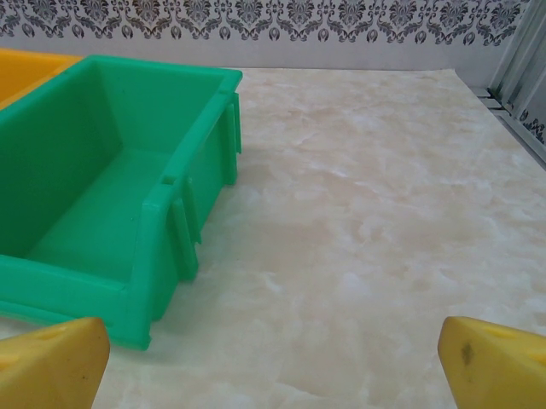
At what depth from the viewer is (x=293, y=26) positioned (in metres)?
0.400

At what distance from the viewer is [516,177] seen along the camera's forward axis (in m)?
0.281

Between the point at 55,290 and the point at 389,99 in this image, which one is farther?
the point at 389,99

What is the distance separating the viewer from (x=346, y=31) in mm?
403

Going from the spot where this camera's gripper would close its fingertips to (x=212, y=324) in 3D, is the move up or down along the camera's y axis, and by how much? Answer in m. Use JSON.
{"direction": "down", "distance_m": 0.029}

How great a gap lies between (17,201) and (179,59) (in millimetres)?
297

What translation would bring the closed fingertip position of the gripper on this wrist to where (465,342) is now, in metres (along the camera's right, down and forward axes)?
(0.047, -0.002, -0.011)

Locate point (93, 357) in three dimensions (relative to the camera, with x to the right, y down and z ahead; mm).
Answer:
(-47, 39, 86)

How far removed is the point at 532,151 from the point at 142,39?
469 mm

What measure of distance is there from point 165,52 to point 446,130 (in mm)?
343

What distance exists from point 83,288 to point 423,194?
0.239 m

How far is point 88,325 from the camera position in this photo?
84mm

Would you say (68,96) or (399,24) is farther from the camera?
(399,24)

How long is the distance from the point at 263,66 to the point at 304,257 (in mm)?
307

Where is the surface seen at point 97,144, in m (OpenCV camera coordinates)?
(-0.137, -0.050, 0.260)

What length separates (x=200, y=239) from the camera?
197 millimetres

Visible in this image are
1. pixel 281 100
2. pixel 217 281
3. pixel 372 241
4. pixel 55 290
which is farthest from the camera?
pixel 281 100

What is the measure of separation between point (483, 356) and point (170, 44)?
0.449 metres

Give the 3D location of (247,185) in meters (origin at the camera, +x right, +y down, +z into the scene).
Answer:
(-0.020, -0.018, 0.269)

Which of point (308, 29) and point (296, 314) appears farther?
point (308, 29)

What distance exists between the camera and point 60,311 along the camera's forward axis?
0.498ft

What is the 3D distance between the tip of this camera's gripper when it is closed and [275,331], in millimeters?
95

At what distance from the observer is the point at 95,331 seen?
87 mm

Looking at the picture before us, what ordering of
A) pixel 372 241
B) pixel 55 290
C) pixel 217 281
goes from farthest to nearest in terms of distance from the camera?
pixel 372 241 > pixel 217 281 > pixel 55 290

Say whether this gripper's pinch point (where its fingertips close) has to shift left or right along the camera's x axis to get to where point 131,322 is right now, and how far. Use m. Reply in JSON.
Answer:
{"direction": "left", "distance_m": 0.063}

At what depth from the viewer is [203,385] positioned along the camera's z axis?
0.162 meters

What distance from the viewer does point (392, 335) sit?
18.2cm
